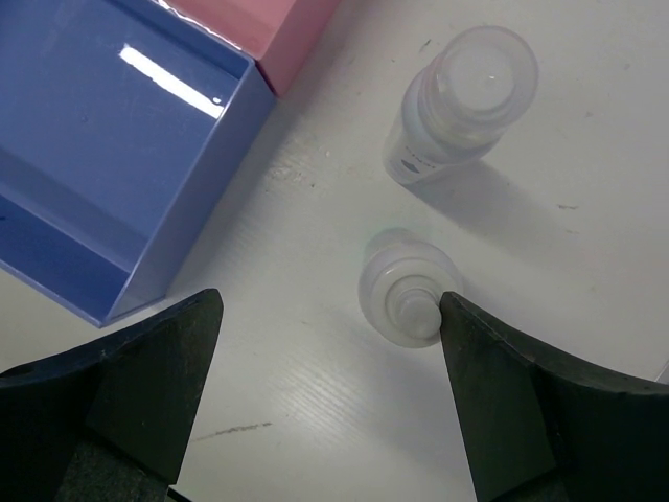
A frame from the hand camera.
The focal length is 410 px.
the table located at (585, 241)–the spot at (609, 323) distance: 6.2 centimetres
Euclidean distance the spot at (109, 189) to the small pale bottle located at (408, 288): 23.8 centimetres
Distance (the tray located at (125, 157), the white bottle located at (465, 99)): 24.7 centimetres
viewer distance to the small pale bottle located at (408, 288): 15.5 centimetres
which farther the white bottle located at (465, 99) vs the spot at (340, 238): the spot at (340, 238)
the table located at (585, 241) depth: 28.4 centimetres
the spot at (340, 238) ↔ the spot at (153, 91) distance: 16.5 centimetres
